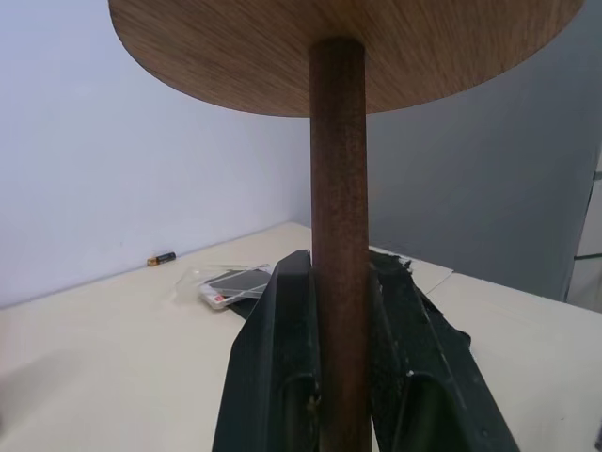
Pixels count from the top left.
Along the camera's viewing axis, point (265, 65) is 3.8 in out.
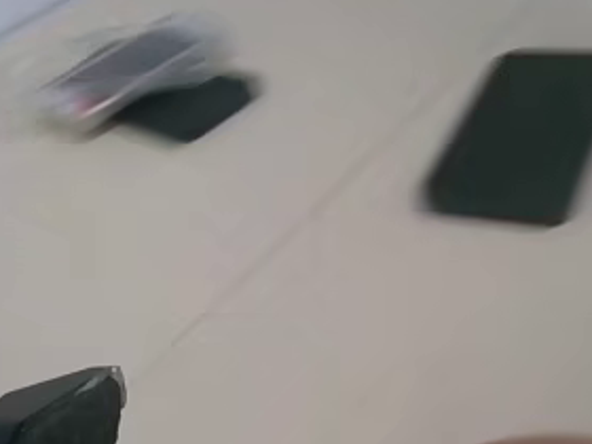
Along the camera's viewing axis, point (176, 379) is 13.1 in out.
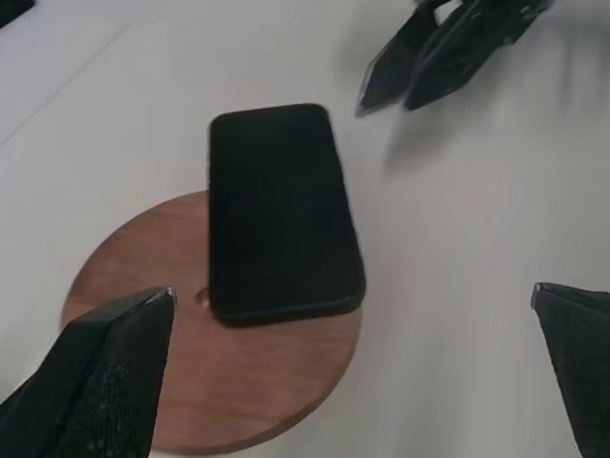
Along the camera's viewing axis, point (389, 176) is 11.4 in out.
